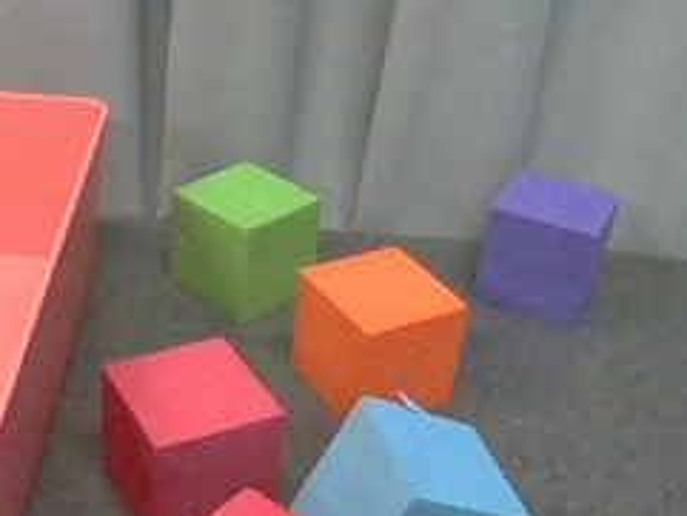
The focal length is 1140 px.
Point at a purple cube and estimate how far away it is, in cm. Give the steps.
Pixel: (551, 226)
Edges: (525, 312), (561, 180)
Span in the image = √((561 - 525)² + (312 - 180)²) = 137 px
Real span ≈ 7.9 cm
Distance = focal length · real span / span in the image = 1140 · 7.9 / 137 = 65.7 cm
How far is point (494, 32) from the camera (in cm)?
64.9
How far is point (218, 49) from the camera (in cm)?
66.8
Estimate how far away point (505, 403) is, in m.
0.59
